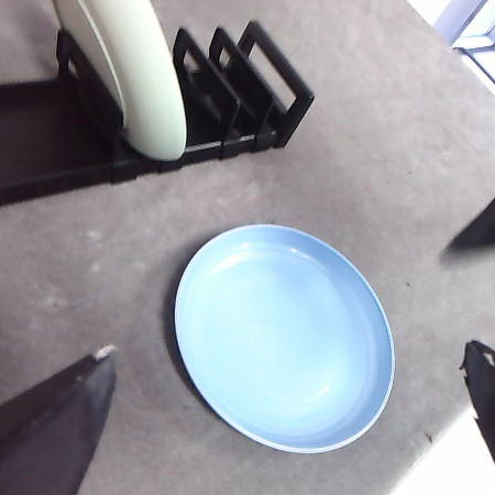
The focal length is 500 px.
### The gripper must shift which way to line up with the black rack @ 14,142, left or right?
Left for the black rack @ 14,142.

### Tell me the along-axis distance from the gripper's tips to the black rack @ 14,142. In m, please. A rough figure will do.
Close to 0.31 m.

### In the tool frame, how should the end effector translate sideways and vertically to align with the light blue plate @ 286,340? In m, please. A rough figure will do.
You'd move 0.01 m left and 0.16 m down.

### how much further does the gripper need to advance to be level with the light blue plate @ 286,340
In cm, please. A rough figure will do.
27 cm.

